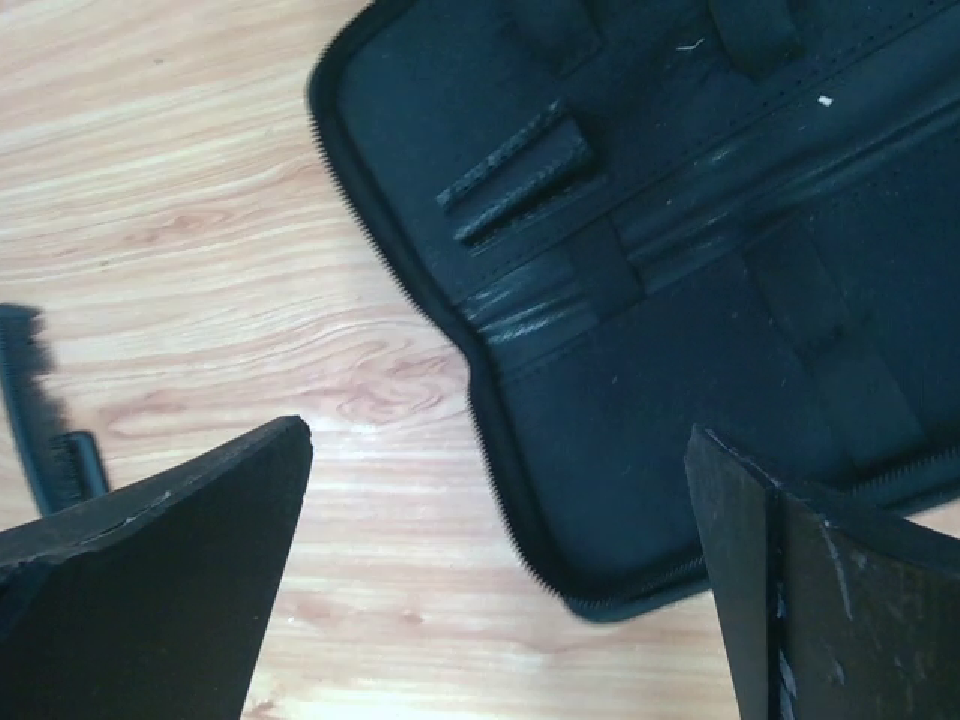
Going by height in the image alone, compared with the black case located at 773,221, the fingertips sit lower.
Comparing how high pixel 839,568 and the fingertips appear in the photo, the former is lower.
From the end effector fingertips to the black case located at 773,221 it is 11.5cm.
